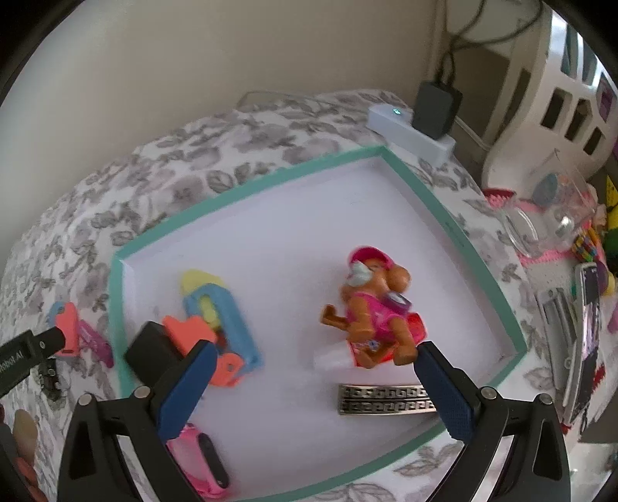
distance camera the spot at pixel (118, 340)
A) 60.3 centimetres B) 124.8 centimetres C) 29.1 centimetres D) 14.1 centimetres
D

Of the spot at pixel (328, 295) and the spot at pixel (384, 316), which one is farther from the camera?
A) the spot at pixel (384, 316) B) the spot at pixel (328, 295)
B

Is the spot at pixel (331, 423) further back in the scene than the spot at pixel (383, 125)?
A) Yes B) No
B

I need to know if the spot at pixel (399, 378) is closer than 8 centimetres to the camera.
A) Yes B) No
B

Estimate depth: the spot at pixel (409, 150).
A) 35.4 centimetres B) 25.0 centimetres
B

